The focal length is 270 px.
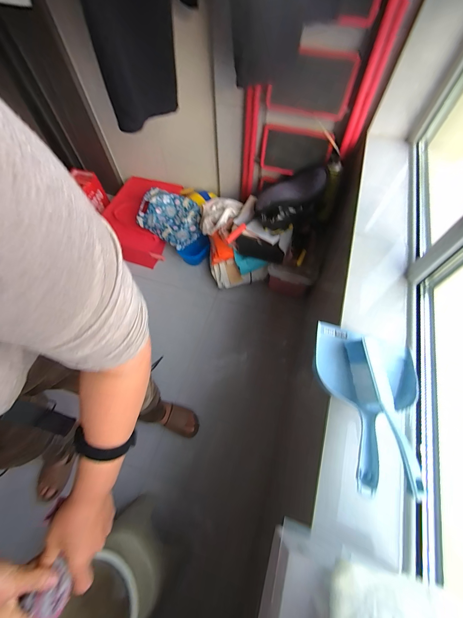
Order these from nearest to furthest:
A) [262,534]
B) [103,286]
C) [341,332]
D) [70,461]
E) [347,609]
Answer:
[103,286], [347,609], [341,332], [70,461], [262,534]

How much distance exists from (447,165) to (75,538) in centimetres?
137.4

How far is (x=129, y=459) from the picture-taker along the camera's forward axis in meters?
1.08

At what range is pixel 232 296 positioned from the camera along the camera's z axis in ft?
4.56

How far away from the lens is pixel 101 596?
61.8 cm

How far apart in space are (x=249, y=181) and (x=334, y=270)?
599mm

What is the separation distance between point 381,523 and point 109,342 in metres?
0.56

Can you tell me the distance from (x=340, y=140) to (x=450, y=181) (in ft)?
1.36

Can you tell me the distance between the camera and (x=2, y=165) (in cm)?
11.0

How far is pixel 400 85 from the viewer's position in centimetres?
97.8

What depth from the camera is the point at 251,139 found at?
1.12 m

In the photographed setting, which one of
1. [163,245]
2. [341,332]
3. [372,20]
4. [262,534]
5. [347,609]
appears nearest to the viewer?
[347,609]

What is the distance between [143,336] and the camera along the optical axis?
10.95 inches

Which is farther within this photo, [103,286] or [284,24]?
[284,24]

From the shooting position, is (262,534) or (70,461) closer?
(70,461)

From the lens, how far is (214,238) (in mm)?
1258

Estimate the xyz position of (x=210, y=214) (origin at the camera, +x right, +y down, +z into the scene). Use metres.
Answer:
(-0.100, -0.450, 1.270)

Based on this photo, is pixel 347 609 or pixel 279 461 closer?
pixel 347 609

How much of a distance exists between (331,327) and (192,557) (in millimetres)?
1079

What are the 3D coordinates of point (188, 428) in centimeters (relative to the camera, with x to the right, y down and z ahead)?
(-17.4, 48.0, 107.4)

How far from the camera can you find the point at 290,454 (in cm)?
151.5

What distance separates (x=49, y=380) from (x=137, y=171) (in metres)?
1.36

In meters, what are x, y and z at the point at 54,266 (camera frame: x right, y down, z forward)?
(-0.098, -0.023, 0.147)
